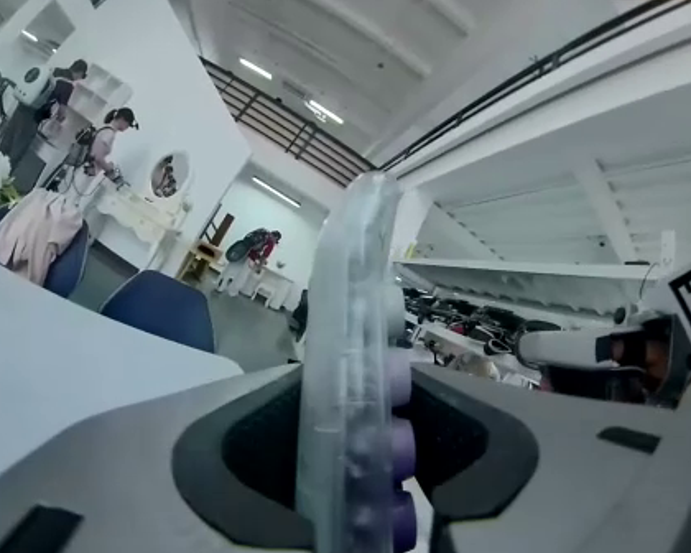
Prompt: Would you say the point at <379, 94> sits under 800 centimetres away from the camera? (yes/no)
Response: Yes

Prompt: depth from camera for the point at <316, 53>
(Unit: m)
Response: 4.834 metres

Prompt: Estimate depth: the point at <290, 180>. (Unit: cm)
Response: 425.2 centimetres

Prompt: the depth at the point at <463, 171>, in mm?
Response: 1755 millimetres

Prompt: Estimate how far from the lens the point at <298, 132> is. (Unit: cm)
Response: 426.5 centimetres

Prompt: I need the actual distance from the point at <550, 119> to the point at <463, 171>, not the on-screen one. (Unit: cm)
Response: 79.3 centimetres

